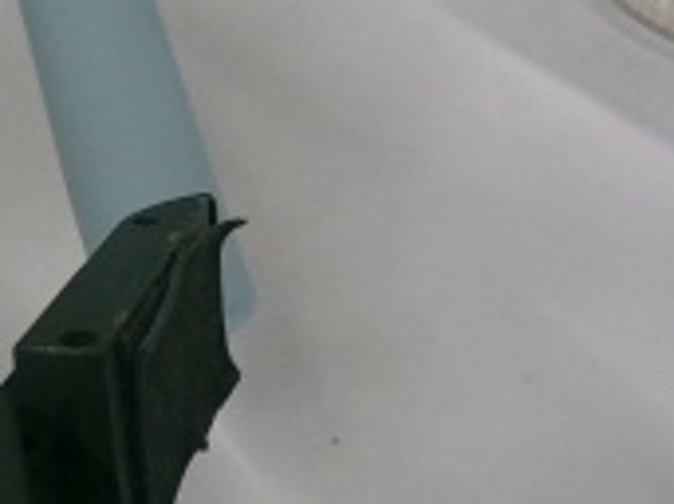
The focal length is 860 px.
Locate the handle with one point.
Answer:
(88,17)

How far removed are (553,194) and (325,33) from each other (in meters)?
0.112

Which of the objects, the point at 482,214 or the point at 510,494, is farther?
the point at 482,214

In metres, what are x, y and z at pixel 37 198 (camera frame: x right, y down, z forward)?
(-0.090, -0.016, 0.264)

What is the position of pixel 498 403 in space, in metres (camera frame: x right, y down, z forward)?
(0.038, 0.036, 0.202)

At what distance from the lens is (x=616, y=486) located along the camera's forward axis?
0.185 meters

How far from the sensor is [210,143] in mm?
274

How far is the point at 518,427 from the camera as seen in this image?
19.7 centimetres

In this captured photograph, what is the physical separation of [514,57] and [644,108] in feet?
0.161

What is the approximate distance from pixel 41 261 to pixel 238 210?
5.7 centimetres

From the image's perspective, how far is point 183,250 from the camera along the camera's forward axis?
92mm

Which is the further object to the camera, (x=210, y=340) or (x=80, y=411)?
(x=210, y=340)

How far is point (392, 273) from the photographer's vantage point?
232 millimetres

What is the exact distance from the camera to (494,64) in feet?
0.948

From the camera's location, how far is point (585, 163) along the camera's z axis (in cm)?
25.3

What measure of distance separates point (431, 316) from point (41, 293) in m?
0.106

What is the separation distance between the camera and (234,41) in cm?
31.1
